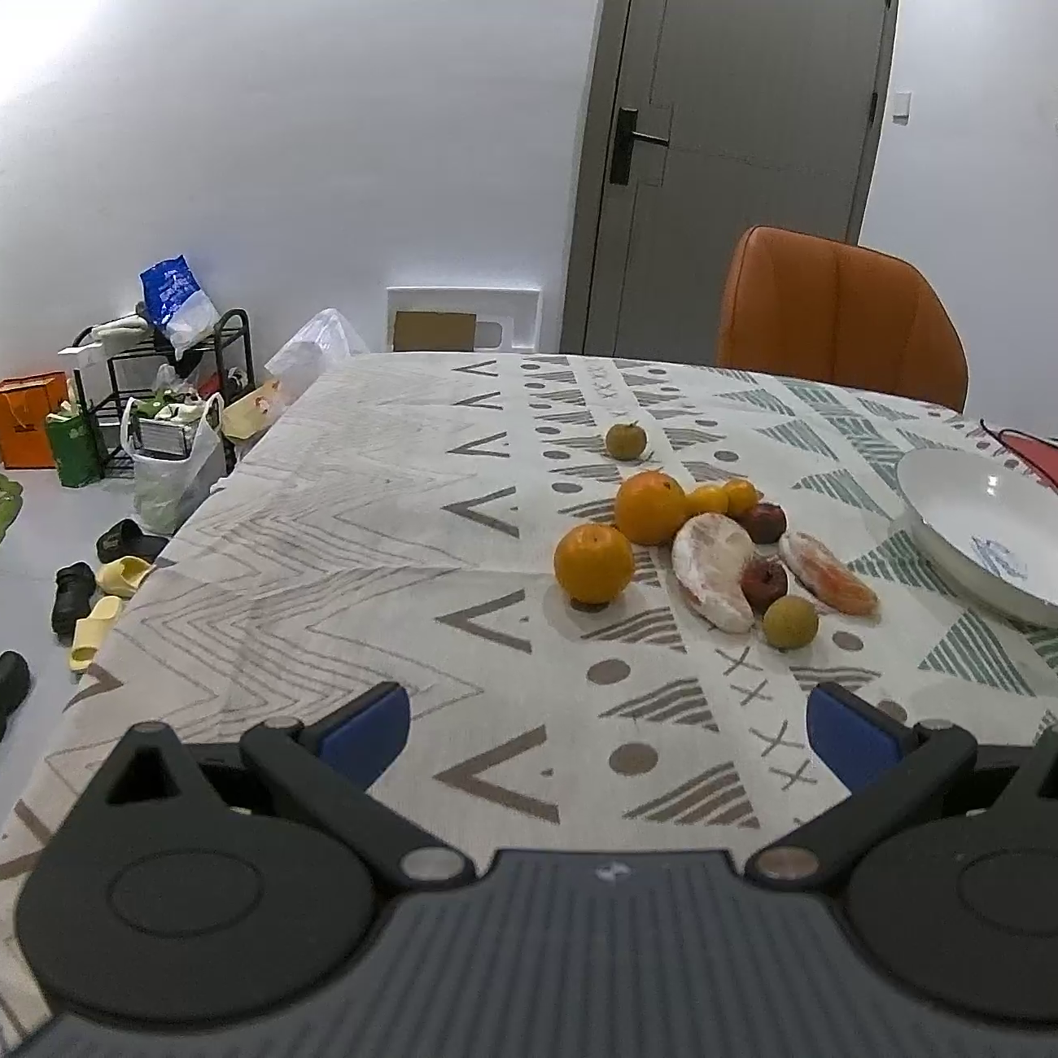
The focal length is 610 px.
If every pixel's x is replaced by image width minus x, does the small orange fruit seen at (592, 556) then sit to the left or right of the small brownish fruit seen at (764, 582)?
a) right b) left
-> a) right
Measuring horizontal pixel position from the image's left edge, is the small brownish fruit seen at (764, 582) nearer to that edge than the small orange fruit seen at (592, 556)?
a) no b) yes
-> a) no
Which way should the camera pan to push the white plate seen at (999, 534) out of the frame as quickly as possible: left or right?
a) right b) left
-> b) left
